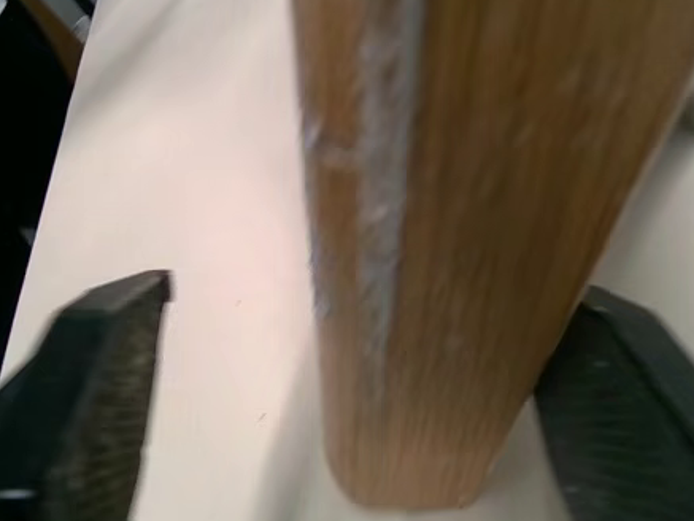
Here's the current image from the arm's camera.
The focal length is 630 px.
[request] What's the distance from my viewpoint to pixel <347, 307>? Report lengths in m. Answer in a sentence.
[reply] Measured from the camera, pixel <347, 307> is 0.072 metres away.
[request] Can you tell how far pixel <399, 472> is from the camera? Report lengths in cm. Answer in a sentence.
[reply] Seen from the camera, pixel <399, 472> lies at a depth of 10.1 centimetres.
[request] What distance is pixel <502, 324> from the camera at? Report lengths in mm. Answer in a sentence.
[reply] Pixel <502, 324> appears at a camera distance of 72 millimetres.
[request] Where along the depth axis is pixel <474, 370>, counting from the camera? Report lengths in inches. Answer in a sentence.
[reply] The camera is separated from pixel <474, 370> by 3.1 inches.
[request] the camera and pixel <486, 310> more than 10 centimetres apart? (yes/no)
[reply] No.
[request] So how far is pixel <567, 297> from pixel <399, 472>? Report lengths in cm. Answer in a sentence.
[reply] The estimated distance from pixel <399, 472> to pixel <567, 297> is 4.5 centimetres.
